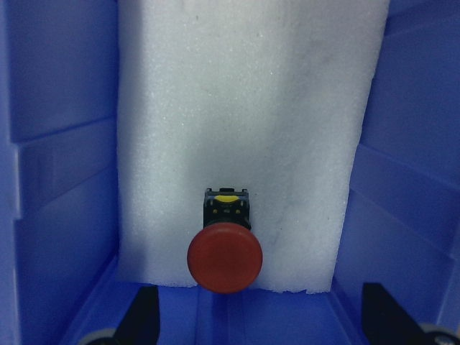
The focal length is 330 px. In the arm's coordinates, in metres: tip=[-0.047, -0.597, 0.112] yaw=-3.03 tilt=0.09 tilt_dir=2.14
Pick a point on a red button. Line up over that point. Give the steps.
Red button: pixel (224, 256)
Going straight down, the gripper lands at: (255, 284)
Offset right in the picture ≈ -0.015 m
Offset up in the picture ≈ 0.015 m
Picture right, in the arm's axes = (cos(yaw), sin(yaw)) = (cos(-3.03), sin(-3.03)) = (-0.994, -0.111)
Picture up, in the arm's axes = (-sin(yaw), cos(yaw)) = (0.111, -0.994)
Move = offset right * picture right + offset up * picture up = -0.015 * (-0.994, -0.111) + 0.015 * (0.111, -0.994) = (0.017, -0.013) m
Target = tip + move = (-0.047, -0.597) + (0.017, -0.013) = (-0.030, -0.610) m
Distance to move = sqrt(0.017^2 + (-0.013)^2) = 0.021 m
Lined up to begin with (within 0.02 m)? 0.021 >= 0.02, so no
